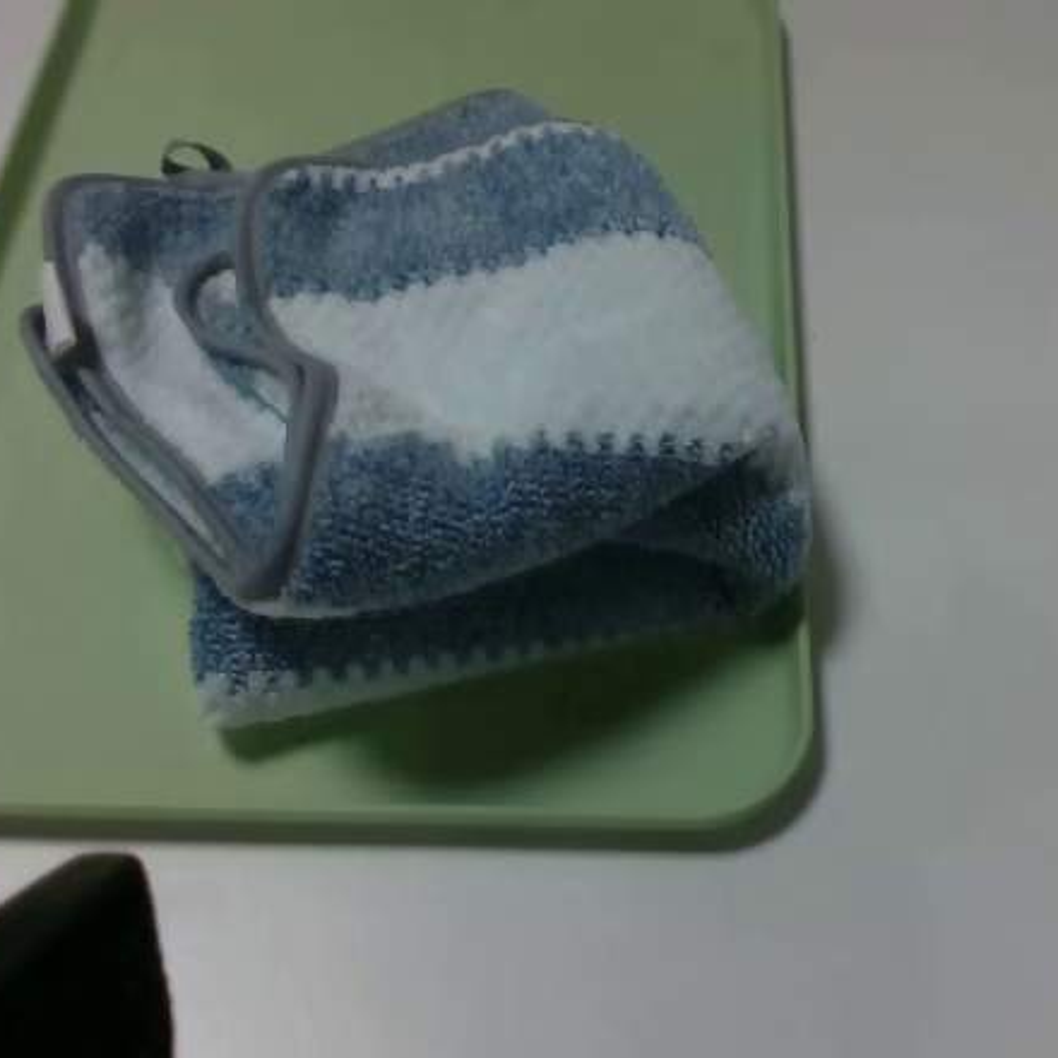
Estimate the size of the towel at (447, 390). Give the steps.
Physical span ~ 16.2 cm
Endpoints: (110, 464), (747, 325)
Span in the image = sqrt((747 - 110)**2 + (464 - 325)**2) = 652 px
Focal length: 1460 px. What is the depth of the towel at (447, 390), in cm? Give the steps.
Depth = focal length * physical span / span in the image = 1460 * 16.2 / 652 = 36.3 cm
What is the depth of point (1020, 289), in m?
0.495
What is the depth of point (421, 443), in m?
0.333
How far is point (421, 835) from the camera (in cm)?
37.5
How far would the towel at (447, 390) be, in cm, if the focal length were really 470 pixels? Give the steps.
Depth = focal length * physical span / span in the image = 470 * 16.2 / 652 = 11.7 cm
